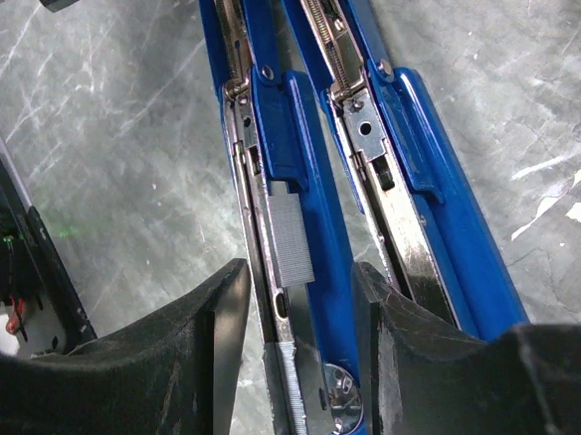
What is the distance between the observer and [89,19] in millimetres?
289

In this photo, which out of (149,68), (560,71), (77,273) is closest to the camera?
(560,71)

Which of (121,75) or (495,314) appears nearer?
(495,314)

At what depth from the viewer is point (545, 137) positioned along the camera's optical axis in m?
0.126

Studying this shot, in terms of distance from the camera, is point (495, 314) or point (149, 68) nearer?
point (495, 314)

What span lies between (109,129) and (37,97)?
10.8cm

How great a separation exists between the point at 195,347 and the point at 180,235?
15.6cm

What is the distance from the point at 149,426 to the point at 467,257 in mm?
100

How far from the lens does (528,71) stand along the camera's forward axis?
12.9 centimetres

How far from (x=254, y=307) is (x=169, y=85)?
0.128 meters

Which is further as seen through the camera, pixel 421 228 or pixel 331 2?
pixel 331 2

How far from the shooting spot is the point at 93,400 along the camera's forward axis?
51 millimetres

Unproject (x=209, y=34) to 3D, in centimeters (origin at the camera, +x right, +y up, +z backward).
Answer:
(-3.3, 7.5, -17.7)

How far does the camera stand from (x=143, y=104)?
254 millimetres

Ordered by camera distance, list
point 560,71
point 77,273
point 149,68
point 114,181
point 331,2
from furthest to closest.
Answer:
point 77,273
point 114,181
point 149,68
point 331,2
point 560,71

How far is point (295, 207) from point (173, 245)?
10.6 cm

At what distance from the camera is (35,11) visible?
1.112 feet

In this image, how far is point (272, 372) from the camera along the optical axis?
15.2cm

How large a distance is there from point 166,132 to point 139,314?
10.9cm

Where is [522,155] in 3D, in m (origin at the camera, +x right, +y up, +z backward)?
(0.073, 0.019, -0.130)

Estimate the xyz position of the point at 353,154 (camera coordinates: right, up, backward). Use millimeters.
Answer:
(21, 20, -139)

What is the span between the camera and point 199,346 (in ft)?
0.292

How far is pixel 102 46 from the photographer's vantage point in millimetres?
280
